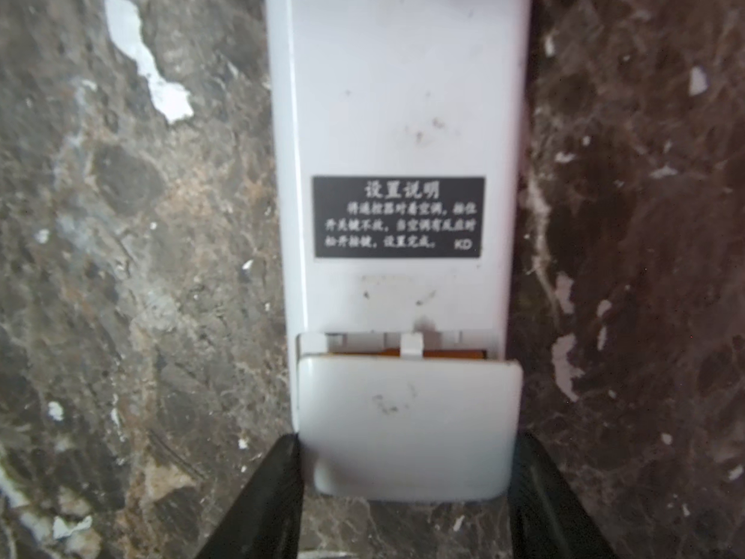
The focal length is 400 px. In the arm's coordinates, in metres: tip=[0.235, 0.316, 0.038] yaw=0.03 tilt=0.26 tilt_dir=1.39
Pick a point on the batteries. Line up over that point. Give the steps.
Batteries: at (378, 351)
Spot straight below the gripper: (396, 458)
Gap right in the picture ≈ -0.004 m
Gap up in the picture ≈ 0.022 m
Picture right, in the arm's axes = (cos(yaw), sin(yaw)) = (cos(0.03), sin(0.03)) = (1.000, 0.030)
Picture up, in the arm's axes = (-sin(yaw), cos(yaw)) = (-0.030, 1.000)
Move = gap right · picture right + gap up · picture up = -0.004 · (1.000, 0.030) + 0.022 · (-0.030, 1.000) = (-0.005, 0.022) m
Goal = tip + move = (0.235, 0.316) + (-0.005, 0.022) = (0.230, 0.338) m
Distance to move = √((-0.005)² + 0.022²) = 0.023 m
Already lined up (within 0.02 m)? 0.023 ≥ 0.02, so no
